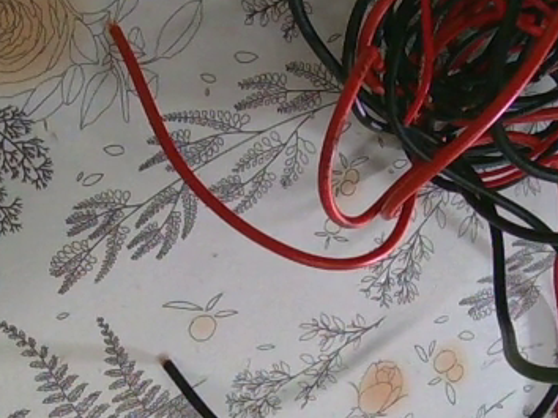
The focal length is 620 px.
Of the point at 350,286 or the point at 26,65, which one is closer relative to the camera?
the point at 26,65

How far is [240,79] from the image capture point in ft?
0.610

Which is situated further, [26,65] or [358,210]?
[358,210]

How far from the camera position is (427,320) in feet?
0.686

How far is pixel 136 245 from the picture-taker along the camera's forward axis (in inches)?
6.93

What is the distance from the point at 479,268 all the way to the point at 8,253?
15.3 centimetres

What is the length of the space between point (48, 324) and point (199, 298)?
4.4 cm

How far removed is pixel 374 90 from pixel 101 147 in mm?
80

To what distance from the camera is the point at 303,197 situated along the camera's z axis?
0.193 m

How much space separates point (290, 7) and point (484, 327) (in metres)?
0.126

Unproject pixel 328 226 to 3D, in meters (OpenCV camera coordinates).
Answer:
(0.016, 0.006, 0.196)

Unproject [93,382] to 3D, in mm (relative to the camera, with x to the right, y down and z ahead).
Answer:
(-54, 50, 172)

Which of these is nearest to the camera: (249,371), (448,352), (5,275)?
(5,275)

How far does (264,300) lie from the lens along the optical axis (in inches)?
7.45

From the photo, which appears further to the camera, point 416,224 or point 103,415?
point 416,224

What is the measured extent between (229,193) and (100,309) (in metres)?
0.051

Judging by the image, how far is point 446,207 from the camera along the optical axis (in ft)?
0.691

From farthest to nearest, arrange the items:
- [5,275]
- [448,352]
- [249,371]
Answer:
[448,352] → [249,371] → [5,275]

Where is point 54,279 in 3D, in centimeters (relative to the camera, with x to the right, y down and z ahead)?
(-6.3, 2.0, 16.8)

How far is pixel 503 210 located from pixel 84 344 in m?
0.146

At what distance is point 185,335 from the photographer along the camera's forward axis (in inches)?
7.12

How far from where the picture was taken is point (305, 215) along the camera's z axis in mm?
193

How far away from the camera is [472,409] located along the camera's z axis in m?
0.216
